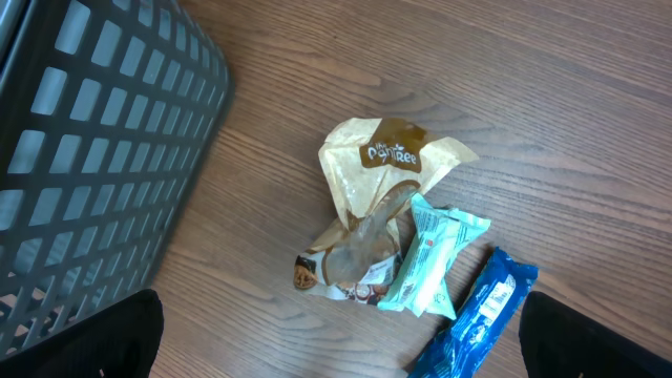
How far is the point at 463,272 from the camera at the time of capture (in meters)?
0.38

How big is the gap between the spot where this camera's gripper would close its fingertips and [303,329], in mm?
339

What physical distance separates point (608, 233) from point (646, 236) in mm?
35

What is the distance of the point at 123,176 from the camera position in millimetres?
263

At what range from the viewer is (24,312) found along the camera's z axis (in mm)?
231

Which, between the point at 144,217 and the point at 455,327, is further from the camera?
the point at 455,327

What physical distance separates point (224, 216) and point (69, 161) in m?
0.22

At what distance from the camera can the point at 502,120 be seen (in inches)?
14.31

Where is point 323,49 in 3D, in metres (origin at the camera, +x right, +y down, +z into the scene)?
(-0.016, -0.163, 0.392)

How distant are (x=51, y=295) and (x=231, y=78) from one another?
10.47 inches

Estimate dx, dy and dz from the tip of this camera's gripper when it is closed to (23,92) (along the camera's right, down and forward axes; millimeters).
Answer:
(-154, -82, 71)

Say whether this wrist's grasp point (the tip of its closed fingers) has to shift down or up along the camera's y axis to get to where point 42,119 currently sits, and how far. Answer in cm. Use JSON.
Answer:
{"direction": "up", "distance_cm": 7.2}

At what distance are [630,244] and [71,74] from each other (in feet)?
1.61

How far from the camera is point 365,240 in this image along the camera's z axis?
31.6 cm

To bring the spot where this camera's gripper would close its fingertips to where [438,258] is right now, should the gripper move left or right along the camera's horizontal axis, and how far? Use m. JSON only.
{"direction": "right", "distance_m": 0.097}

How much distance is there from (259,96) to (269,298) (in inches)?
9.59

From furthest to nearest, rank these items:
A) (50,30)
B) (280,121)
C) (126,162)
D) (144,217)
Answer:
(280,121), (144,217), (126,162), (50,30)

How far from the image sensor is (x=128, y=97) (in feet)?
0.76

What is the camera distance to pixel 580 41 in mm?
350

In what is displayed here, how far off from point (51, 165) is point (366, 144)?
0.22 metres

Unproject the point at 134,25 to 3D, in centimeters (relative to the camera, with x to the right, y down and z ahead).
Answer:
(-12.7, -10.4, 21.1)

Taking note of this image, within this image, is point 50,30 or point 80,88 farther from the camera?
point 80,88

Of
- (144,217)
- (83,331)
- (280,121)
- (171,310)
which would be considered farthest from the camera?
(171,310)

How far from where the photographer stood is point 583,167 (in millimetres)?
352

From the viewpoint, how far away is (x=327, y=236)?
33.7 centimetres

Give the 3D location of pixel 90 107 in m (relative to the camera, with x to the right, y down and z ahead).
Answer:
(-0.150, -0.051, 0.206)

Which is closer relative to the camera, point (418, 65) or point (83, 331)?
point (83, 331)
